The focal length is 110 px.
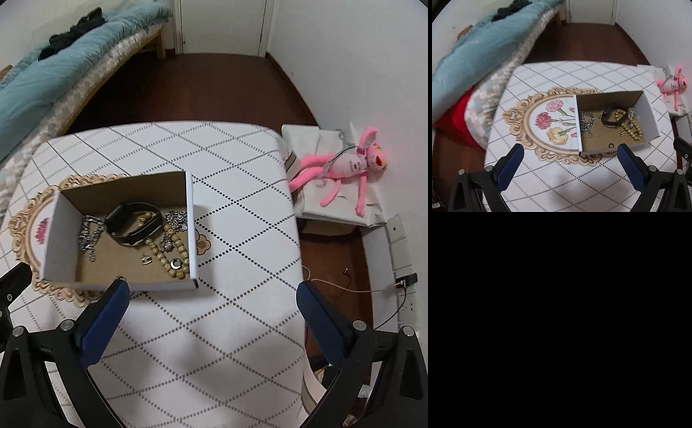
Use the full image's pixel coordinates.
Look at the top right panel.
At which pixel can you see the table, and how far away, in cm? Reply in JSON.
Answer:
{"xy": [569, 180], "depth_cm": 20.7}

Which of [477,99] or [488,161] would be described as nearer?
[488,161]

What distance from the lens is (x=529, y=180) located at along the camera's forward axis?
21.2 cm

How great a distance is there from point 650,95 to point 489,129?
546mm

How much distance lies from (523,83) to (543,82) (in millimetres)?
73

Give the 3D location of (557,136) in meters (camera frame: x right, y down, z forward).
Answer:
(-0.011, 0.073, 0.262)

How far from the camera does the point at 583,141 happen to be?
247mm

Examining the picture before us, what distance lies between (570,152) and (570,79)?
22.0 cm

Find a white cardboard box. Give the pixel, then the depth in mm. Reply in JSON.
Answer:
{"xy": [651, 115], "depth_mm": 194}

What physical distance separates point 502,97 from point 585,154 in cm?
30.9

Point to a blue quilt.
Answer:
(477, 44)

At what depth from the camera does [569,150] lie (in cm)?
24.1

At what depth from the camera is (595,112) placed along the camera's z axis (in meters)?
0.280

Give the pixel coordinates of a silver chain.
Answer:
(586, 121)

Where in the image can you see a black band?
(611, 115)

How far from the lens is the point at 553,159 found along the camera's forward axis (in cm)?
23.5

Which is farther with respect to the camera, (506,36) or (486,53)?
(506,36)

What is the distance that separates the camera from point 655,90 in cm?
29.4

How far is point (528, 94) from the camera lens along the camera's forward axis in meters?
0.337

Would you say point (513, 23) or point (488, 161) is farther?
point (513, 23)

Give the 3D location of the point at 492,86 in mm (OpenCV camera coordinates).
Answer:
(-264, -74, 366)

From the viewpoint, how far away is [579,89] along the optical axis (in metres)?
0.325
